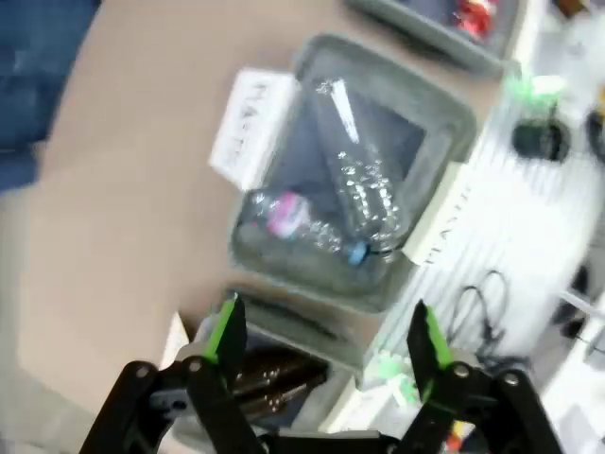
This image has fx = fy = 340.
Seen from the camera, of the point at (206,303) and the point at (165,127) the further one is the point at (206,303).
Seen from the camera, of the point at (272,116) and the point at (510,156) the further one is the point at (510,156).
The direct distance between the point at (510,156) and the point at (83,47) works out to 78.8 centimetres.
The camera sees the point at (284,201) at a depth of 41.3 centimetres.
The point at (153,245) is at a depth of 46.9 centimetres.
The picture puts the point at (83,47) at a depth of 39.0 centimetres.
